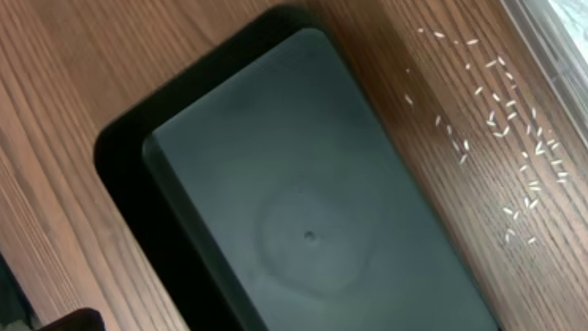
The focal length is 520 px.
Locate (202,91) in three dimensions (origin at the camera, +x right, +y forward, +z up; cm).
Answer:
(-6.4, 37.7, 5.3)

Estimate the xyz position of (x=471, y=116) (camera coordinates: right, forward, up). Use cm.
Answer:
(11.4, 32.0, 3.2)

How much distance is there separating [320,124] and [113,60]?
0.559 feet

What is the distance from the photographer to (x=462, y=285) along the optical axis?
33.5 cm

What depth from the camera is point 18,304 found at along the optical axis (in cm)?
167.8

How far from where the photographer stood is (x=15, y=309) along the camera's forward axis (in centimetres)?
168.2

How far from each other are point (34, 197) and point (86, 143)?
0.071 meters

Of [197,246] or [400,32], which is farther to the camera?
[197,246]

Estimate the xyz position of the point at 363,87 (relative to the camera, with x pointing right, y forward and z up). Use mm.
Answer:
(47, 342, 52)

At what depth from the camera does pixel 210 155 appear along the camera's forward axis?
0.387 meters

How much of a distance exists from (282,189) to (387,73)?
4.31 inches

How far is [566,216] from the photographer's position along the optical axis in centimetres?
30.8

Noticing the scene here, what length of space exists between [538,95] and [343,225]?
15.5cm

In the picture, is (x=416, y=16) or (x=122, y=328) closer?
(x=416, y=16)

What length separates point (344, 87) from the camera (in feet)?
1.131

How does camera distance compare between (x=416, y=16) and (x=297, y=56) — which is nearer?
(x=416, y=16)

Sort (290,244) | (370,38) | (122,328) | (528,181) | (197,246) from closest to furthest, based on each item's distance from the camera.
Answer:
(528,181) < (370,38) < (290,244) < (197,246) < (122,328)

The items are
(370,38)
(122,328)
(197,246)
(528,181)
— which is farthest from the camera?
(122,328)

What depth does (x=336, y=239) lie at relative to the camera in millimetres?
361

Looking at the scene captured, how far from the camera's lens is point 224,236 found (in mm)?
392

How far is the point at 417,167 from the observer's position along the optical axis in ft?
1.105

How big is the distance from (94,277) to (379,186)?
25.0 cm

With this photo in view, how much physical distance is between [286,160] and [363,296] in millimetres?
110
